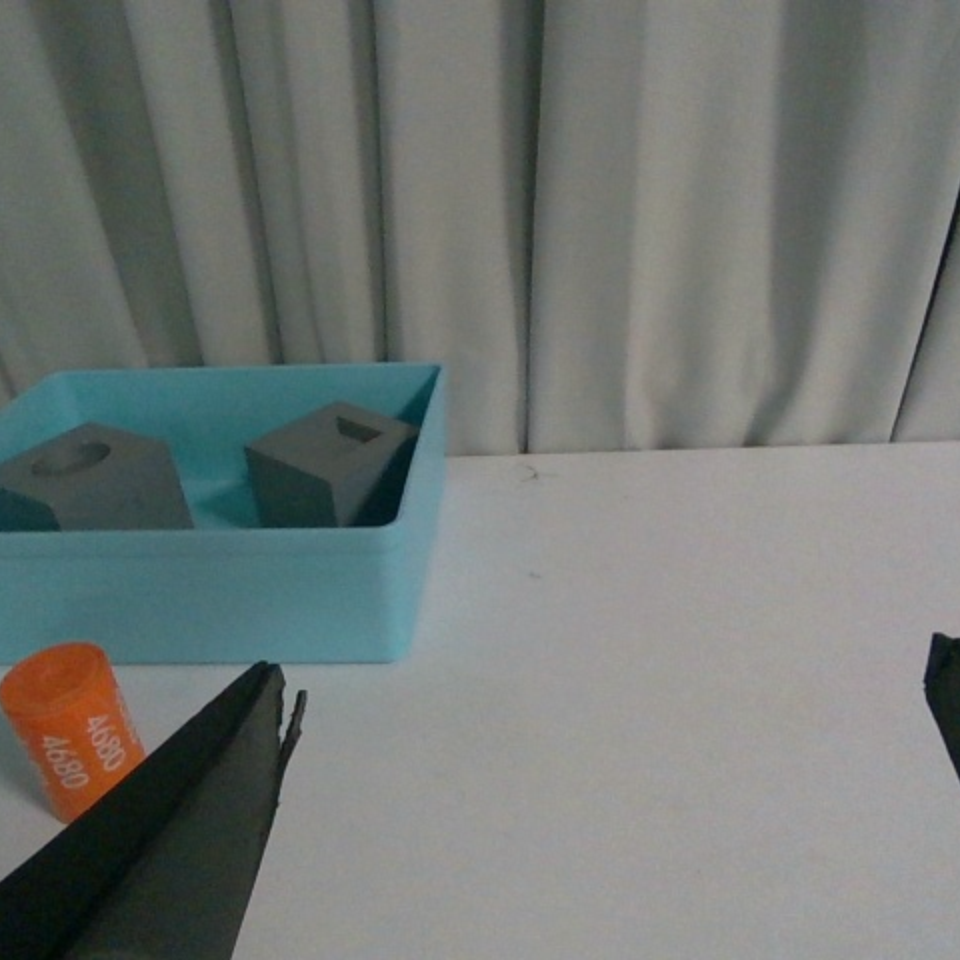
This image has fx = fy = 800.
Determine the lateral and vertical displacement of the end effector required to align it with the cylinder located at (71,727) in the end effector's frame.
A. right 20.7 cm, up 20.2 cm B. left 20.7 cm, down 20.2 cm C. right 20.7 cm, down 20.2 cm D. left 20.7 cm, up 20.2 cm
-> B.
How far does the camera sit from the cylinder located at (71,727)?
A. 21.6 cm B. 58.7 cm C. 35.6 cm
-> C.
